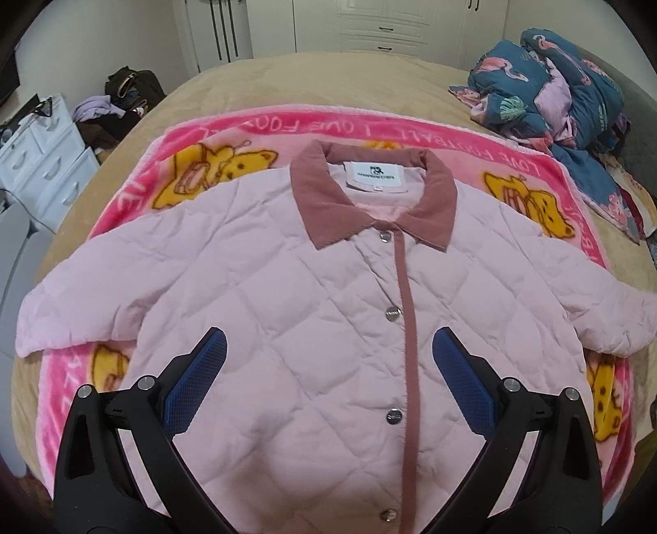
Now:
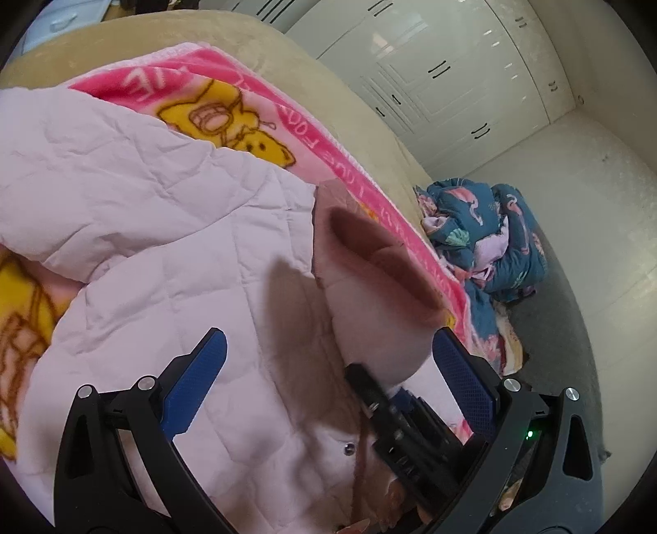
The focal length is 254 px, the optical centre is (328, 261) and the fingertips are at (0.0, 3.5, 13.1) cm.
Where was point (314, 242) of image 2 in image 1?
[300, 213]
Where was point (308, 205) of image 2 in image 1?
[282, 185]
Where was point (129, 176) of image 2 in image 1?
[137, 262]
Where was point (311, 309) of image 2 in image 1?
[314, 274]
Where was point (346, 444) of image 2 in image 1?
[388, 411]
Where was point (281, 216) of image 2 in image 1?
[258, 211]
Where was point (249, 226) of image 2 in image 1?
[229, 239]
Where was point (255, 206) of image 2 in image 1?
[231, 220]
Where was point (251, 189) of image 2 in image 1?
[223, 210]
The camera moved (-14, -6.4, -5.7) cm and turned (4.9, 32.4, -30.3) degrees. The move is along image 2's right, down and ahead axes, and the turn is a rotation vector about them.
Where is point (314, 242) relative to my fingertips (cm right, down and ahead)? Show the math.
In image 1: (300, 213)
Lens distortion: small
Corrected for the turn = (300, 213) rotated by (-4.9, -32.4, 30.3) degrees = (168, 175)
Shift in x = 168 - 314 = -146 px
Pixels from centre = 168 - 328 = -160 px
Depth = (focal length · move right - pixels from centre · move ahead) / shift = (254 · (-14) - (-160) · (-5.7)) / (-146) = (-3556 - 912) / (-146) = -4468 / (-146) = 30.6 cm
Right of the camera = (x - centre x) · depth / focal length = (314 - 328) · 30.6 / 254 = -1.7 cm
Down from the camera = (y - centre y) · depth / focal length = (242 - 261) · 30.6 / 254 = -2.3 cm
From the fingertips = (right, down, depth) - fingertips = (-1.7, -2.3, 30.6) - (0.0, 3.5, 13.1) = (-1.7, -5.8, 17.5) cm
Between the fingers? no
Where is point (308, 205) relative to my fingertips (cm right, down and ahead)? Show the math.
In image 1: (282, 185)
Lens distortion: small
Corrected for the turn = (282, 185) rotated by (-4.9, -32.4, 30.3) degrees = (166, 133)
Shift in x = 166 - 308 = -142 px
Pixels from centre = 166 - 328 = -162 px
Depth = (focal length · move right - pixels from centre · move ahead) / shift = (254 · (-14) - (-162) · (-5.7)) / (-142) = (-3556 - 923.4) / (-142) = -4479.4 / (-142) = 31.5 cm
Right of the camera ≈ -2.5 cm
Down from the camera ≈ -7.1 cm
From the fingertips = (right, down, depth) - fingertips = (-2.5, -7.1, 31.5) - (0.0, 3.5, 13.1) = (-2.5, -10.6, 18.4) cm
Between the fingers? no
